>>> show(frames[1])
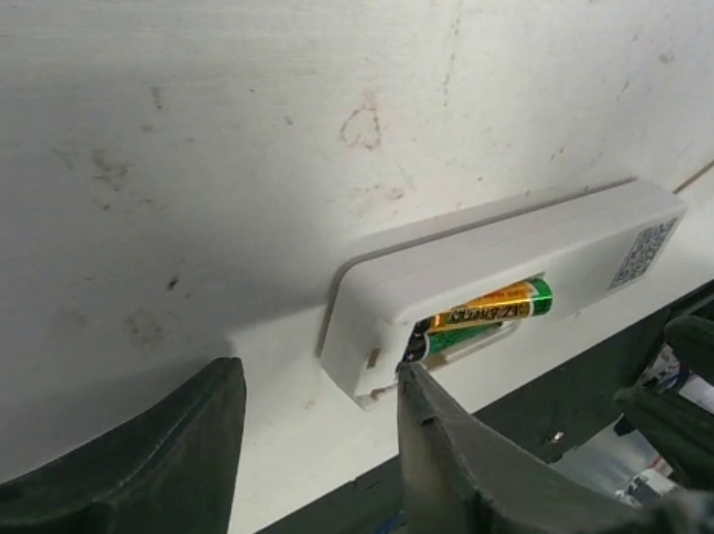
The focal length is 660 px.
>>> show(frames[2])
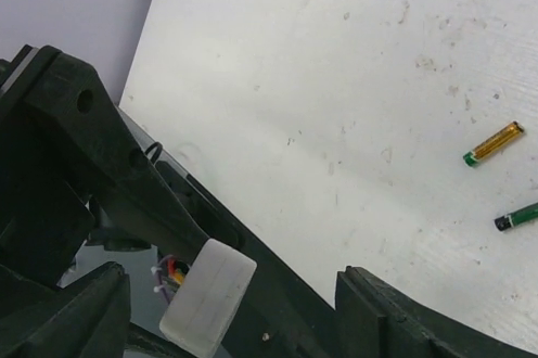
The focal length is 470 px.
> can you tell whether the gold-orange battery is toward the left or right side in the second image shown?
right
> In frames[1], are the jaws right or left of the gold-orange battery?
left
